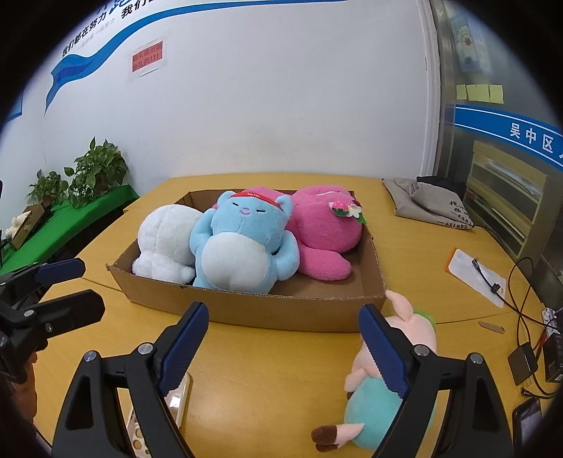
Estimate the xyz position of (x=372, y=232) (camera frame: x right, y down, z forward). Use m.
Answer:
(0.226, -0.025, 0.513)

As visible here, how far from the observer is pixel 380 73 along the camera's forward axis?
636 mm

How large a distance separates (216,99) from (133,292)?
0.882m

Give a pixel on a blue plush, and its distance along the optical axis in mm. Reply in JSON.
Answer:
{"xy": [243, 246], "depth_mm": 283}

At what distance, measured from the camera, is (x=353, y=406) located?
0.146 metres

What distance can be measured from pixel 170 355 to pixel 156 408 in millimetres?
27

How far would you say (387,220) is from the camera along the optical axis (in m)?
0.567

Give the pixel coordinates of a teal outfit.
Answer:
(387, 394)

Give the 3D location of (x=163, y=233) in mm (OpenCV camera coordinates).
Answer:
(-197, -15, 318)

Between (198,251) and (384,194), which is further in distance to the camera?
(384,194)

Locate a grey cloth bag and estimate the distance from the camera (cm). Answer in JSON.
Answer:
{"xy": [429, 204], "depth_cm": 56.5}

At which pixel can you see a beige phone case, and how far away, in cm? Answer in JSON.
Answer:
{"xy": [172, 402], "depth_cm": 19.3}

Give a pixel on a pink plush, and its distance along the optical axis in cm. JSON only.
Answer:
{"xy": [327, 225], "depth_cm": 38.4}

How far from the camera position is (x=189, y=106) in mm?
808

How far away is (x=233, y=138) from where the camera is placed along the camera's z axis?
896 mm

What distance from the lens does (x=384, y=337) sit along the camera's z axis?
8.0 centimetres

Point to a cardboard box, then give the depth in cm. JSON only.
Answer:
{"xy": [281, 310], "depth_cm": 26.3}

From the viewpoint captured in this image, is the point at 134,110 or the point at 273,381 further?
the point at 134,110

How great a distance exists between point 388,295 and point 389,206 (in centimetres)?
49.6

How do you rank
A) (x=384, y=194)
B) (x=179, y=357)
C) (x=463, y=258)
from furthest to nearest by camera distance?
(x=384, y=194) > (x=463, y=258) > (x=179, y=357)

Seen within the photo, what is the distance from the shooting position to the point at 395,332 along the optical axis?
8.1 centimetres

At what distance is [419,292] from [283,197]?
0.301m

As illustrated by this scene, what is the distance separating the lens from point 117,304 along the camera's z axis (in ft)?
1.054
